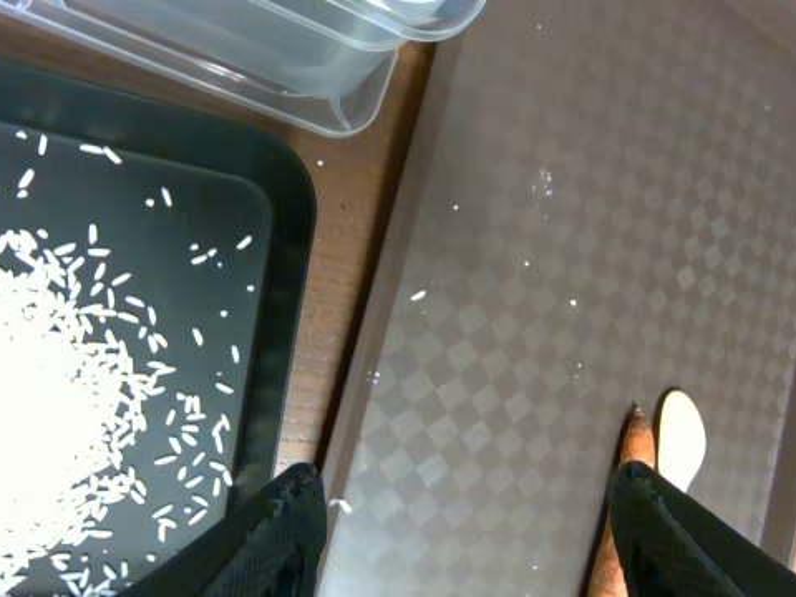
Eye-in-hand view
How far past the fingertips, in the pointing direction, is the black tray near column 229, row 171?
I'd say 0.131 metres.
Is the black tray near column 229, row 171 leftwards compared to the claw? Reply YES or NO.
YES
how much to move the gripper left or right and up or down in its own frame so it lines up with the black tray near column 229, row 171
It's 0.087 metres to the left and 0.027 metres up.
